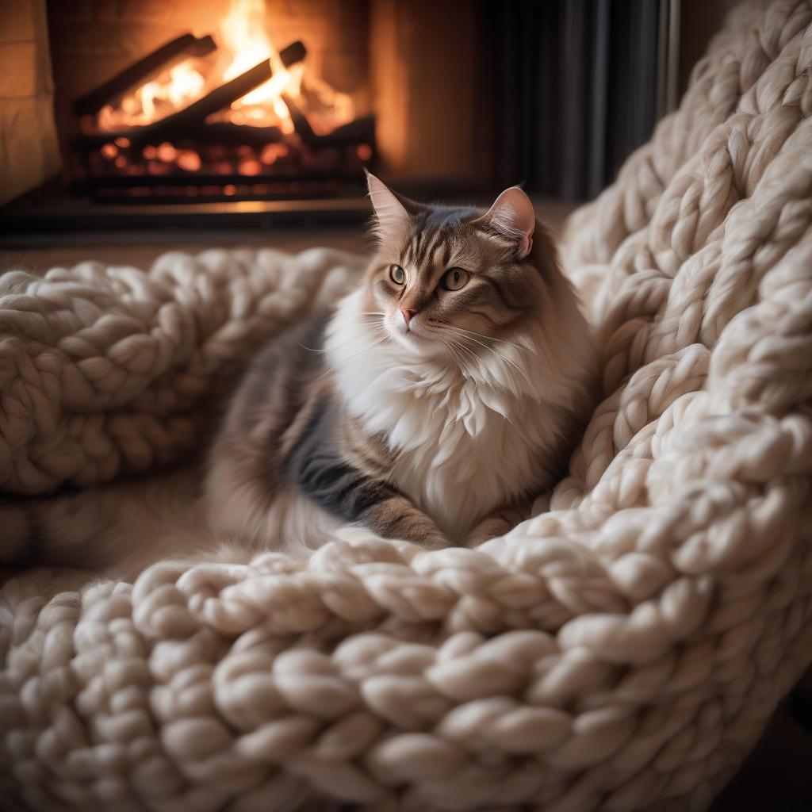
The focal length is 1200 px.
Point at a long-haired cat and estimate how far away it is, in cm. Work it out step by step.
Position in the image: (414, 389)
Opposite edges: (239, 535), (557, 269)
Size in pixels = sqrt((557 - 239)^2 + (535 - 269)^2) = 415 px
Actual size: about 28.0 cm
Distance from the camera = focal length * actual size / size in pixels = 1200 * 28.0 / 415 = 81.0 cm
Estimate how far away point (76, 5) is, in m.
1.09
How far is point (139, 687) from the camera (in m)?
0.64
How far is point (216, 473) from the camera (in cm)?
94.3
